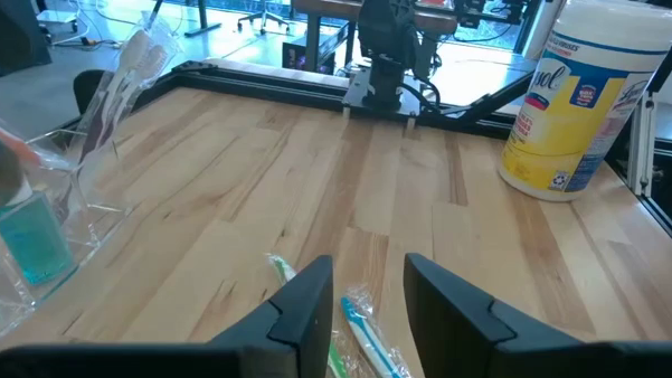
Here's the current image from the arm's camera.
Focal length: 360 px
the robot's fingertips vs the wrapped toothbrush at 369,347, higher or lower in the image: higher
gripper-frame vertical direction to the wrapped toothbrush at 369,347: down
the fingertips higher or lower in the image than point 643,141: lower
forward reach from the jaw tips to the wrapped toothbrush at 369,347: 4.4 inches
